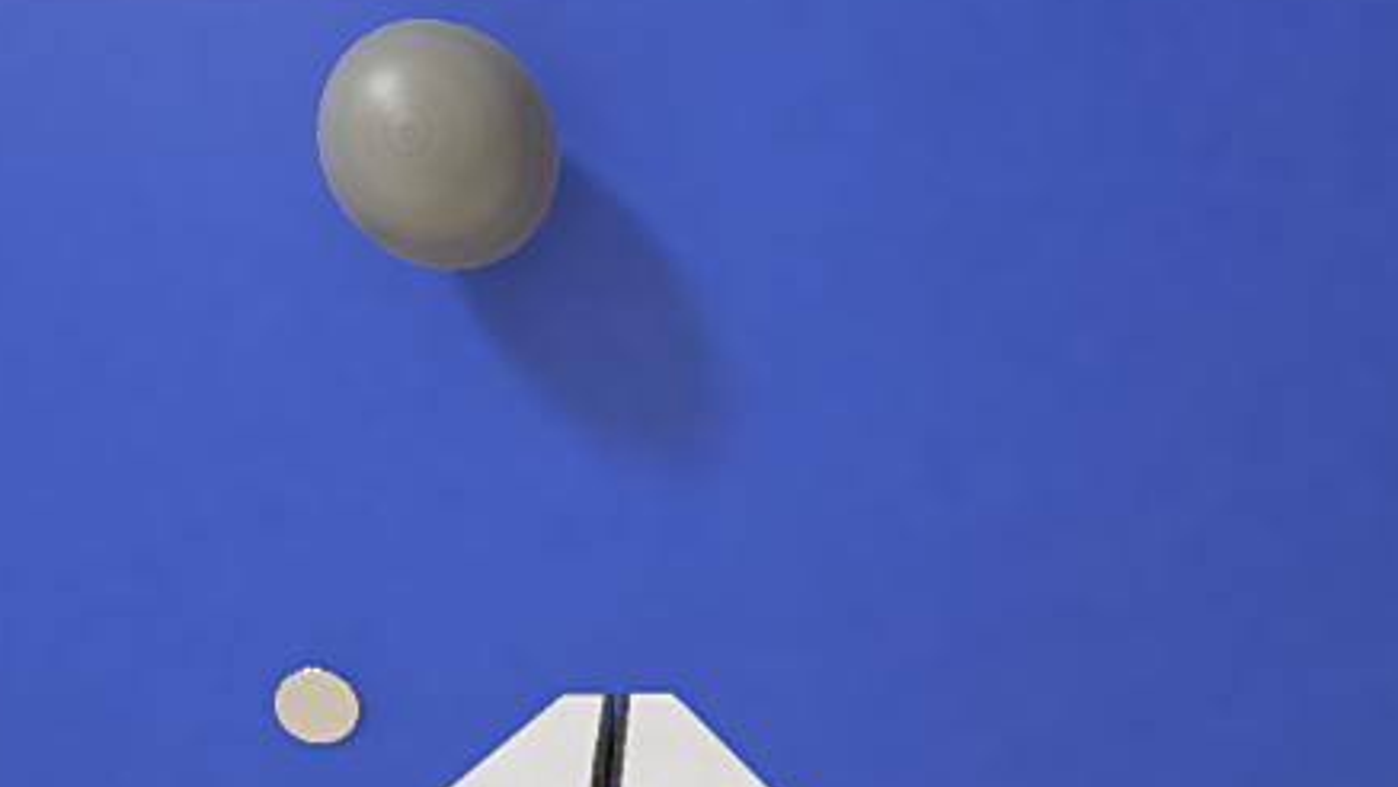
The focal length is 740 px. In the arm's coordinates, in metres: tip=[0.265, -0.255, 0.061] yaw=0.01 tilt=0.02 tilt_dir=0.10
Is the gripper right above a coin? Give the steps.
Coin: pixel (318, 705)
Spot straight below the gripper: (634, 511)
Error right in the image ≈ -0.102 m
Error up in the image ≈ -0.060 m
Image right, in the arm's axes = (cos(yaw), sin(yaw)) = (cos(0.01), sin(0.01)) = (1.000, 0.010)
Image up, in the arm's axes = (-sin(yaw), cos(yaw)) = (-0.010, 1.000)
Move = error right × image right + error up × image up = -0.102 × (1.000, 0.010) + (-0.060) × (-0.010, 1.000) = (-0.101, -0.061) m
New position = tip + move = (0.265, -0.255) + (-0.101, -0.061) = (0.164, -0.316) m
Length of the move = √((-0.101)² + (-0.061)²) = 0.118 m
Lined up (within 0.02 m)? 0.118 ≥ 0.02, so no
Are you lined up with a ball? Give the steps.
Ball: pixel (439, 145)
Spot straight below the gripper: (634, 511)
Error right in the image ≈ -0.034 m
Error up in the image ≈ 0.094 m
Image right, in the arm's axes = (cos(yaw), sin(yaw)) = (cos(0.01), sin(0.01)) = (1.000, 0.010)
Image up, in the arm's axes = (-sin(yaw), cos(yaw)) = (-0.010, 1.000)
Move = error right × image right + error up × image up = -0.034 × (1.000, 0.010) + 0.094 × (-0.010, 1.000) = (-0.035, 0.094) m
New position = tip + move = (0.265, -0.255) + (-0.035, 0.094) = (0.230, -0.161) m
Length of the move = √((-0.035)² + 0.094²) = 0.100 m
Lined up (within 0.02 m)? 0.100 ≥ 0.02, so no
